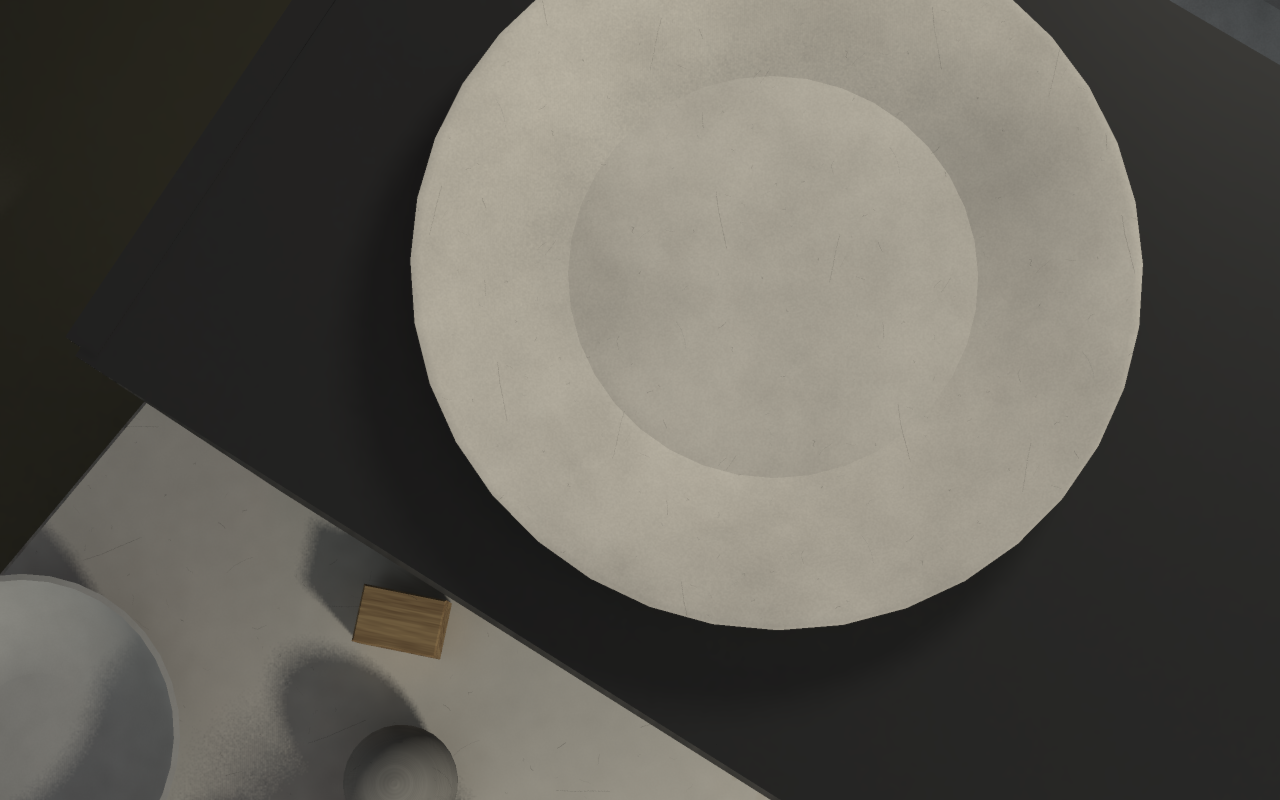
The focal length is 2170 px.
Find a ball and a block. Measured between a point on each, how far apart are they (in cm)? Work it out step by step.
Ball: pixel (400, 767), depth ≈ 105.2 cm
Block: pixel (401, 621), depth ≈ 108.7 cm
Difference in the image plane ≈ 6.7 cm
Depth difference = 108.7 − 105.2 = 3.5 cm
Straight-line distance = √(difference in the image plane² + depth difference²) = √(6.7² + 3.5²) = 7.6 cm
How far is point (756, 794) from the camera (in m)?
1.105
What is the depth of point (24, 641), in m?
1.109
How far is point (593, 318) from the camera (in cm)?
71.9
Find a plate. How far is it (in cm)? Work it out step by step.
Pixel: (776, 293)
Edge pixels: (414, 315), (1139, 315)
Size in the image = 1139 − 414 = 725 px
Physical size ≈ 23.4 cm
Distance from the camera = focal length × physical size / size in the image = 2170 × 23.4 / 725 = 70.0 cm
